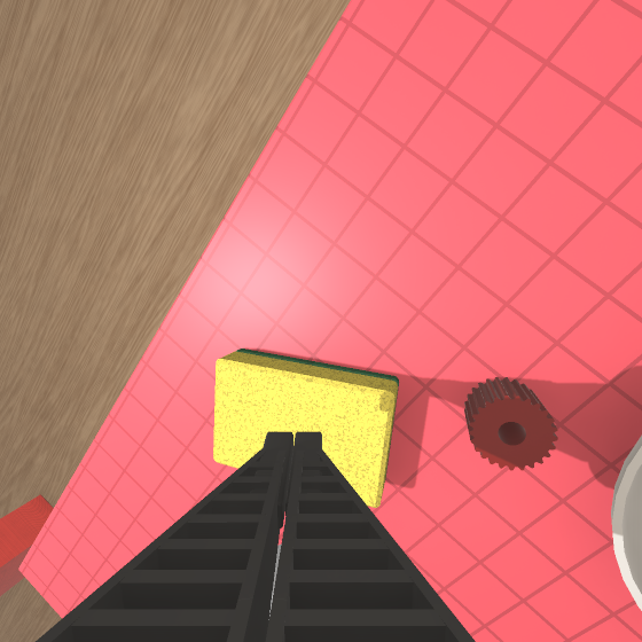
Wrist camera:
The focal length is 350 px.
Can you see if the gear at pixel 511,436 is left of the fingertips? Yes or no?
No.
What left-right shift would put the TCP in line with the sponge at pixel 306,404 in mm? Number only. Positive means right.
+2
Determine the axial distance between the fingertips and the sponge at pixel 306,404. Use mm. Number only.
44
tell me up or down in the wrist image to point at pixel 365,491
down
